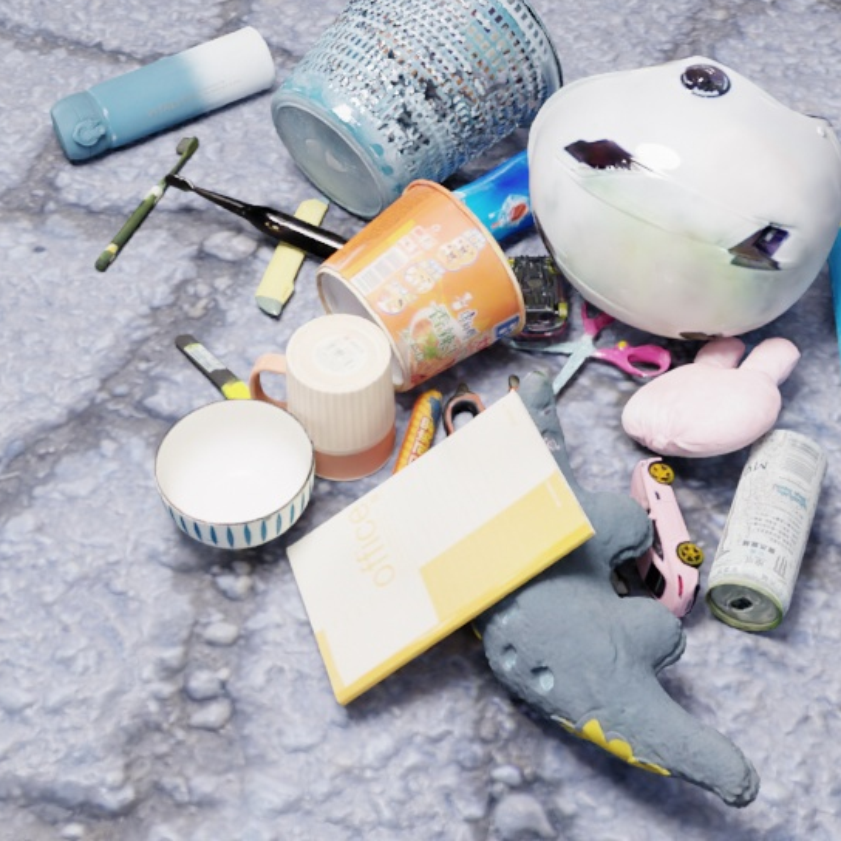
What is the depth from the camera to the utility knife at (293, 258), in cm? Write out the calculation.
Edge pixels: (316, 197), (266, 315)
True size parallel to the image plane ≈ 11.3 cm
Size in pixels = sqrt((316 - 266)^2 + (315 - 197)^2) = 128 px
Focal length ≈ 1420 px
Distance = focal length * true size / size in pixels = 1420 * 11.3 / 128 = 125.4 cm
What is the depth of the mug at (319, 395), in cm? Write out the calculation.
Edge pixels: (330, 314), (330, 480)
True size parallel to the image plane ≈ 12.7 cm
Size in pixels = 480 - 314 = 166 px
Distance = focal length * true size / size in pixels = 1420 * 12.7 / 166 = 108.6 cm
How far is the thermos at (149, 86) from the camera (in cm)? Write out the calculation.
Edge pixels: (56, 134), (270, 51)
True size parallel to the image plane ≈ 22.1 cm
Size in pixels = sqrt((270 - 56)^2 + (134 - 51)^2) = 230 px
Distance = focal length * true size / size in pixels = 1420 * 22.1 / 230 = 136.4 cm
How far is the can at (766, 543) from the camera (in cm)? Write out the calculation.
Edge pixels: (791, 430), (736, 629)
True size parallel to the image plane ≈ 14.9 cm
Size in pixels = sqrt((791 - 736)^2 + (629 - 430)^2) = 206 px
Distance = focal length * true size / size in pixels = 1420 * 14.9 / 206 = 102.7 cm
